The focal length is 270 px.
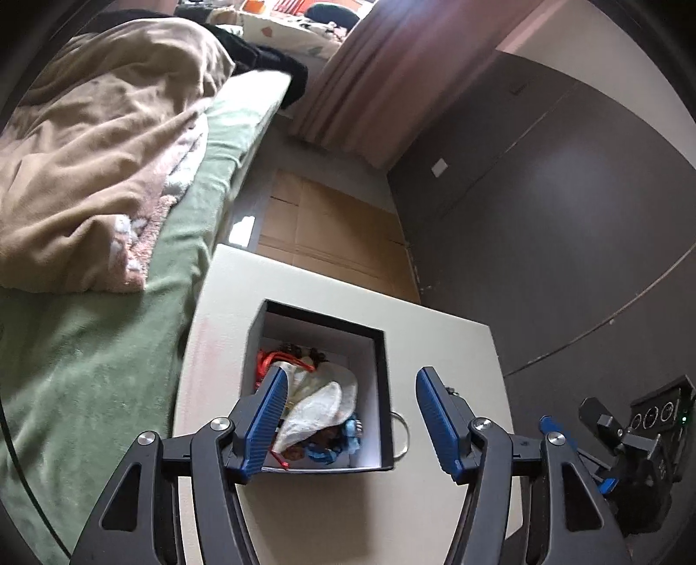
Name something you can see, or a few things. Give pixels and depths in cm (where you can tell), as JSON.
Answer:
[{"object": "red cord bracelet", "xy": [270, 357]}, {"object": "black box", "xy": [383, 370], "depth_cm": 20.5}]

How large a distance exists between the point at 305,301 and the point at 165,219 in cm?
18.2

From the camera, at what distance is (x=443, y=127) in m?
1.18

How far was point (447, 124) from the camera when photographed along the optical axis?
3.773 feet

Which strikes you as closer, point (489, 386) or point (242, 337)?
point (242, 337)

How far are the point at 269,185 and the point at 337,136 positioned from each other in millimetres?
593

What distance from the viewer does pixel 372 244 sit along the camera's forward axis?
114.9 centimetres

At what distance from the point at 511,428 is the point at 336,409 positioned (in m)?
0.32

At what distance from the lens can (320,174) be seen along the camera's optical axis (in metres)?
1.24

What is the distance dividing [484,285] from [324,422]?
0.83 metres

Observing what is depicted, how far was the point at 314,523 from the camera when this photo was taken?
6.23 inches

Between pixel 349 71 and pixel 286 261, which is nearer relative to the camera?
pixel 286 261

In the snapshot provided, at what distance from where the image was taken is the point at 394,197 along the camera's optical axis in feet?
4.87

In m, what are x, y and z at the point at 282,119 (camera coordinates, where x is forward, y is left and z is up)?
(1.232, 0.381, 1.038)

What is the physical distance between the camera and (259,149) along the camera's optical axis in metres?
1.12

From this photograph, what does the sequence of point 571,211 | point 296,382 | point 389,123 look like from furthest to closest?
point 389,123, point 571,211, point 296,382

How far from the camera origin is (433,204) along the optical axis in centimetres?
116.4

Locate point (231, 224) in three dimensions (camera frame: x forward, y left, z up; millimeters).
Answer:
(824, 405, 262)
